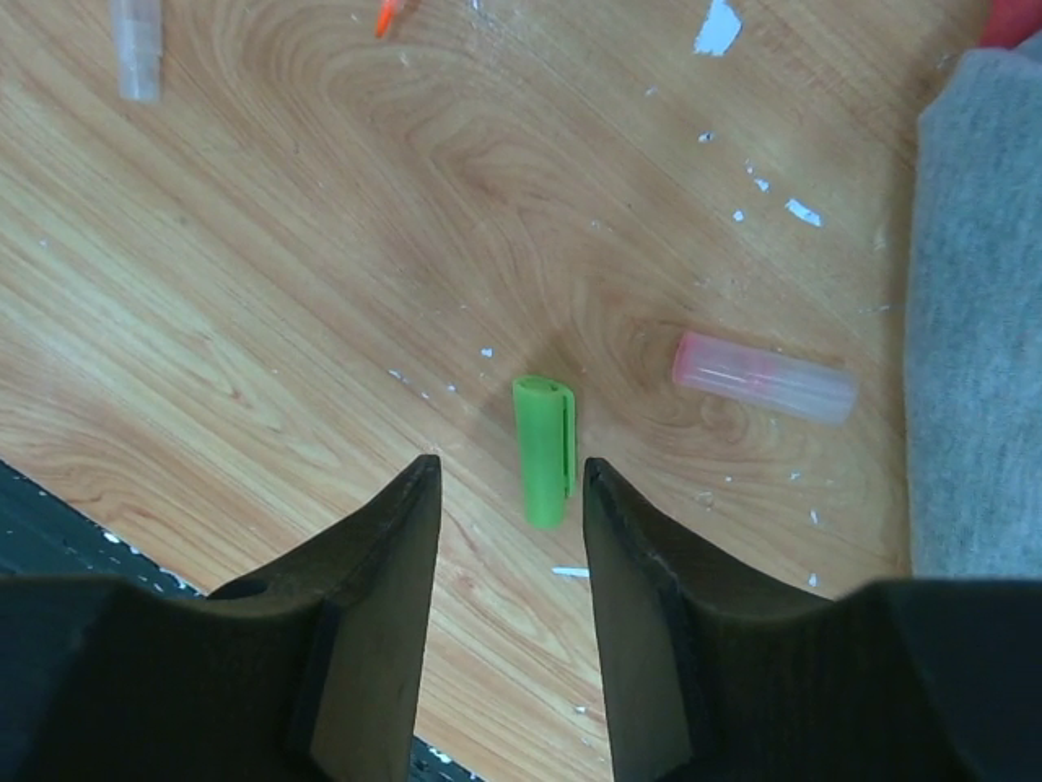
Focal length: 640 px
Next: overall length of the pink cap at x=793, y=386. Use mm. Measured end to end, the pink cap at x=793, y=386 is approximately 40 millimeters.
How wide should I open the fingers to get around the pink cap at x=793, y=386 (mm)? In reality, the pink cap at x=793, y=386 is 13 millimeters wide.
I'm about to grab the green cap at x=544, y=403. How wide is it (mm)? To grasp the green cap at x=544, y=403, the gripper must open about 14 millimeters.
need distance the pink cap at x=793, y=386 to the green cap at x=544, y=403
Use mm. Taking depth into account, the pink cap at x=793, y=386 and the green cap at x=544, y=403 are 56 millimeters apart.
